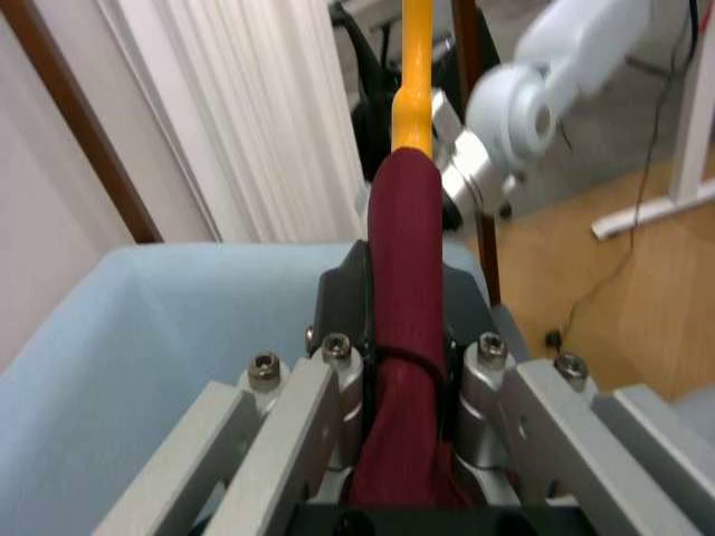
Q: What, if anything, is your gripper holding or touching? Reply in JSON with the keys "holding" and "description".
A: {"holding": true, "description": "a yellow rod whose near end is covered in dark red fabric"}
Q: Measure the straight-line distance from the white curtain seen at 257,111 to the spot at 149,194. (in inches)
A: 14.5
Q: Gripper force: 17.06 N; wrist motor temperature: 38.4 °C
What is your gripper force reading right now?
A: My gripper force reading is 17.06 N.
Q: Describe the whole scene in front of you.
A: My silver and black gripper is in the foreground, with a yellow rod and its dark red fabric covering between the jaws. A light blue surface lies to the left, with a pleated white curtain behind it. To the right are a white robot arm, a wood-coloured floor, a dark cable and a white stand leg.
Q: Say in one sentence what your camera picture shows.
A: A metal gripper with a yellow rod ending in a dark red fabric-covered part between its jaws, with a light blue surface, a white curtain and a white robot arm behind it.
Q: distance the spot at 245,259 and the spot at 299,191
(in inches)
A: 19.5
